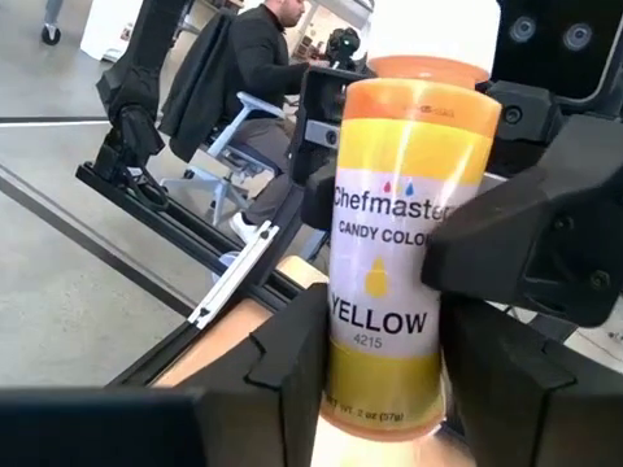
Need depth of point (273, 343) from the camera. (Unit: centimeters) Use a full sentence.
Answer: Along the camera's viewing axis, point (273, 343) is 7.3 centimeters out.
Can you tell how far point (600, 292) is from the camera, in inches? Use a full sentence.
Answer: The camera is separated from point (600, 292) by 4.4 inches.
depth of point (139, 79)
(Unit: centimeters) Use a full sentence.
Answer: The estimated depth of point (139, 79) from the camera is 57.3 centimeters.
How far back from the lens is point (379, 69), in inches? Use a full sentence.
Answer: From the viewpoint of this photo, point (379, 69) is 3.6 inches away.
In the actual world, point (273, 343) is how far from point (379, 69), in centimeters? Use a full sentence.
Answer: The vector from point (273, 343) to point (379, 69) has a length of 6.2 centimeters.
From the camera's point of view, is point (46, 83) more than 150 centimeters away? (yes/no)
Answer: Yes
